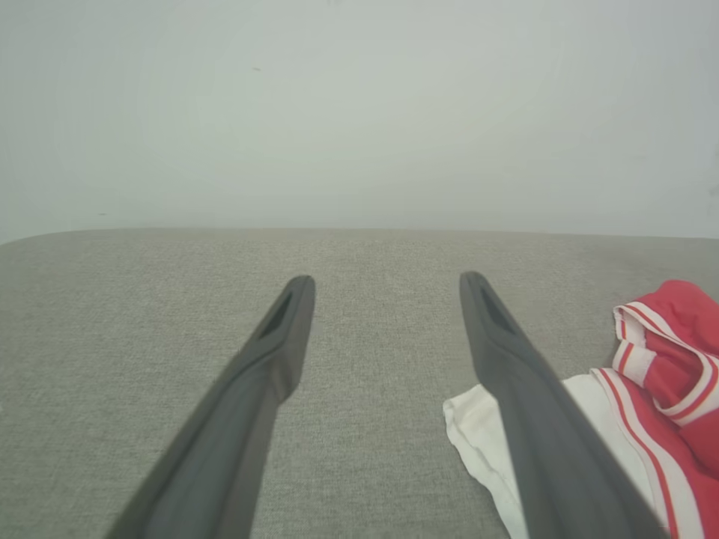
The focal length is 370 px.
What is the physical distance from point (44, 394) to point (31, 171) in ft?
1.674

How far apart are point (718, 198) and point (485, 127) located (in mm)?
537

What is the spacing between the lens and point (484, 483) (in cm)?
20.0

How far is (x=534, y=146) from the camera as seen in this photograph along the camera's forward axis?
1.908 ft

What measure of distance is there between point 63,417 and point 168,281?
14.3cm

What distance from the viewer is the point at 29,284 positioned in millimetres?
365

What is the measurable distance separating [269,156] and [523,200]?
442 mm

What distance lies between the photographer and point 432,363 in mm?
270

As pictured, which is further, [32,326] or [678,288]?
[32,326]

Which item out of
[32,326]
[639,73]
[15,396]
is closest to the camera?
[15,396]

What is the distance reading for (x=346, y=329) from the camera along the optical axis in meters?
0.301

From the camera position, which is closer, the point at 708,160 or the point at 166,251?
the point at 166,251

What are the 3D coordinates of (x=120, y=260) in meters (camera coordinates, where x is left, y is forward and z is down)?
(0.242, 0.399, -0.010)

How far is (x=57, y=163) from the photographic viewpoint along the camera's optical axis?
59.3 centimetres

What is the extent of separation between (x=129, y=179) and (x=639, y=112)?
0.842 meters

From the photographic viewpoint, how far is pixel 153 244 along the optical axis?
433 millimetres

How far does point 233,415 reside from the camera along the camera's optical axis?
6.8 cm

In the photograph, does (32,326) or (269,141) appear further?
(269,141)

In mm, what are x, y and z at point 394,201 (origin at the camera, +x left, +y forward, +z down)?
(-60, 631, -119)

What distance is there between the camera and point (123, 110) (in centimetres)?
55.1

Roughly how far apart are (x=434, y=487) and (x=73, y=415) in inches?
8.83

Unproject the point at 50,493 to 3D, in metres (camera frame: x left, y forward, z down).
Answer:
(0.163, 0.207, 0.119)

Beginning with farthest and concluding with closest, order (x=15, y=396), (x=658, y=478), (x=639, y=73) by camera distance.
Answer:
(x=639, y=73) > (x=15, y=396) > (x=658, y=478)
